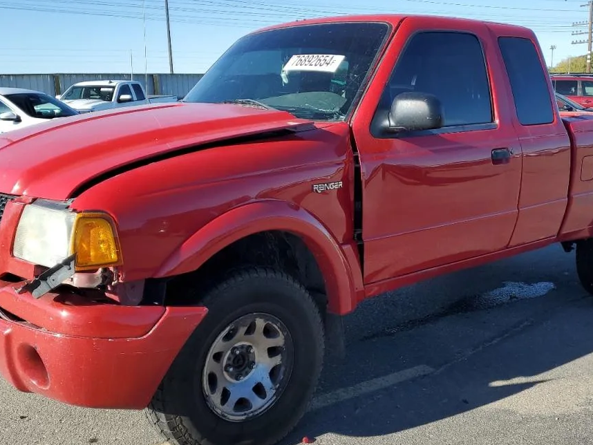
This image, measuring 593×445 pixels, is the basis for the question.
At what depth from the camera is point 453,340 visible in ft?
14.8

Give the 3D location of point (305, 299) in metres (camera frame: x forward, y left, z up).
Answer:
(3.08, -0.04, -0.35)

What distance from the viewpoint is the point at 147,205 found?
2.55 meters

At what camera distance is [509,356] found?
425 centimetres

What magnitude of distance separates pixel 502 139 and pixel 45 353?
2809mm

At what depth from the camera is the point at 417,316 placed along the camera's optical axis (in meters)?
5.01

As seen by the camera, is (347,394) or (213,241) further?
(347,394)

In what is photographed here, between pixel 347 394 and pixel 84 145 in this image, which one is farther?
pixel 347 394

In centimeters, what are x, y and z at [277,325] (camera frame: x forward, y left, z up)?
(302, 8, -45)

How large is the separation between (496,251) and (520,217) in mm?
271

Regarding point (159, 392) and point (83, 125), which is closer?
point (159, 392)

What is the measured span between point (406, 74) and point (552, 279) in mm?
3168

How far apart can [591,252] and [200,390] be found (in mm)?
3601

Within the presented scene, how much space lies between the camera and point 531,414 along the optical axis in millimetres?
3472

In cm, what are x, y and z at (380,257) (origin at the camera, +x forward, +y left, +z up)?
(348, -43, -18)

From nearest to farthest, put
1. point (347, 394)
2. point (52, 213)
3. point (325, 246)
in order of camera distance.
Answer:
point (52, 213)
point (325, 246)
point (347, 394)

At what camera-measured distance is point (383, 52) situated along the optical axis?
3.57 m

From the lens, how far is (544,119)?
4.42 meters

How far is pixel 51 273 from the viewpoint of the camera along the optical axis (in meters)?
2.52

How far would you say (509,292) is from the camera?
18.5 ft

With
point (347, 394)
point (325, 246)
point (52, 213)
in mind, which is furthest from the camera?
point (347, 394)

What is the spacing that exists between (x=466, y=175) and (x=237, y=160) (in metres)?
1.53

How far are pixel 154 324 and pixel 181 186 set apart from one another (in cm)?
54
